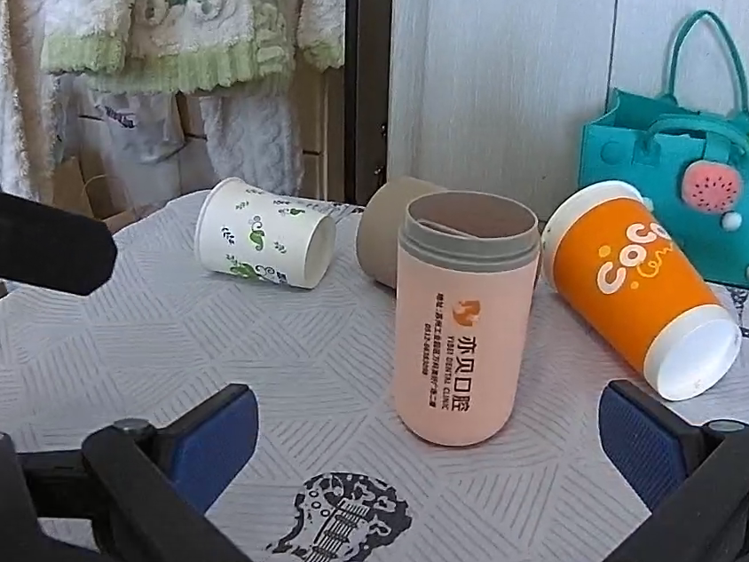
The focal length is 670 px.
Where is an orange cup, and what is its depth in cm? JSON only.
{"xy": [608, 256], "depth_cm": 39.4}
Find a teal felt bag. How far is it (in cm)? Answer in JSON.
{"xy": [717, 180], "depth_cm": 78.1}
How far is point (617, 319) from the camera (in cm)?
37.7
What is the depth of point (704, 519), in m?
0.067
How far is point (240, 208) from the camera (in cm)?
43.8
